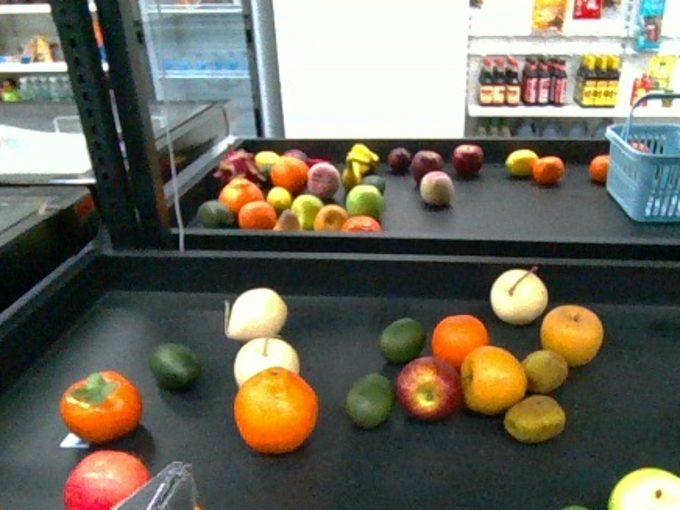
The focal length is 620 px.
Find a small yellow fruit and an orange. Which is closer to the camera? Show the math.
Small yellow fruit: pixel (520, 162), depth: about 166.9 cm
Orange: pixel (492, 379), depth: about 75.6 cm
Compare the depths: 75.6 < 166.9
Answer: orange
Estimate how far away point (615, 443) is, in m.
0.74
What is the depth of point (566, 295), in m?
1.04
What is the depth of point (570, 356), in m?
0.86
